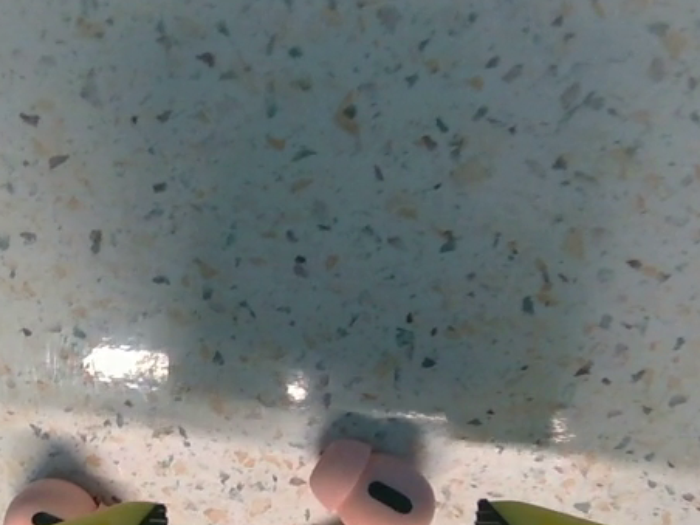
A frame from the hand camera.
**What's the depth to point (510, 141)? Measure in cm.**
9.5 cm

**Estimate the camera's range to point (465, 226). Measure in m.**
0.098 m

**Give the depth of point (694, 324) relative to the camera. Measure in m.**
0.101 m

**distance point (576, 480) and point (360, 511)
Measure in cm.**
4.1 cm

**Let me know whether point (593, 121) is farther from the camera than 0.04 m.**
yes

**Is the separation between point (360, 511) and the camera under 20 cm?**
yes

